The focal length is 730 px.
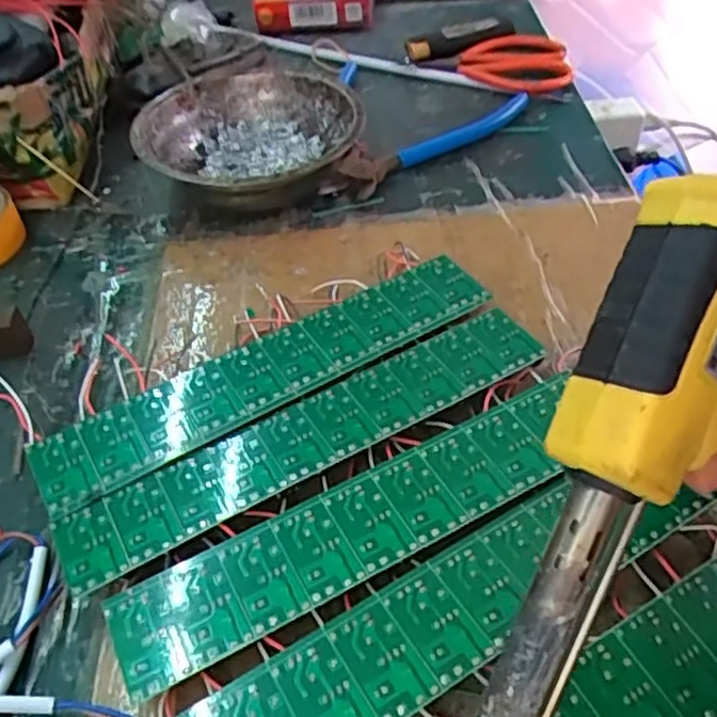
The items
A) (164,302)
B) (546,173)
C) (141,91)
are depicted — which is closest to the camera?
(164,302)

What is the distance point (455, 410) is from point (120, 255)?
213 mm

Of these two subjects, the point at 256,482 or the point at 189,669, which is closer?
the point at 189,669

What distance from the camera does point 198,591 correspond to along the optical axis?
24.3 centimetres

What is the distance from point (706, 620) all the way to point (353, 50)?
1.461ft

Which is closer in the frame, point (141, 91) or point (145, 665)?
point (145, 665)

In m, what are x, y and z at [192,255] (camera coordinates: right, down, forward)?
(-0.089, -0.055, 0.391)

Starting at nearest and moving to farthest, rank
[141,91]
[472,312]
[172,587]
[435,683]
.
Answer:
[435,683] → [172,587] → [472,312] → [141,91]

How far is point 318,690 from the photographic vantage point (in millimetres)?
220

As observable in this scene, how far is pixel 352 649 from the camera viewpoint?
22.8cm

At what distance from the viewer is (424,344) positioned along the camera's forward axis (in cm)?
31.6

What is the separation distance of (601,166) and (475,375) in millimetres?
192

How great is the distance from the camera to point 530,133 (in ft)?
1.502

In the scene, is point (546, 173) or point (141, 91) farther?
point (141, 91)

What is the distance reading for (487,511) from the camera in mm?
256

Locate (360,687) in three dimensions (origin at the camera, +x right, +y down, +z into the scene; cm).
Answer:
(0.0, 9.9, 21.9)

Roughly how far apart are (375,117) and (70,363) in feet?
0.796

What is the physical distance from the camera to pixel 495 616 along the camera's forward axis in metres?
0.231

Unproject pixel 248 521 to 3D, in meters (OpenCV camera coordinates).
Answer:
(-0.039, 0.058, 0.261)

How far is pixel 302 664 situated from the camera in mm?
226

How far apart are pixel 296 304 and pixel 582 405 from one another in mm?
196

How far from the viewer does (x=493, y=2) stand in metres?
0.571

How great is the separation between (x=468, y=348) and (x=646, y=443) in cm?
15.0
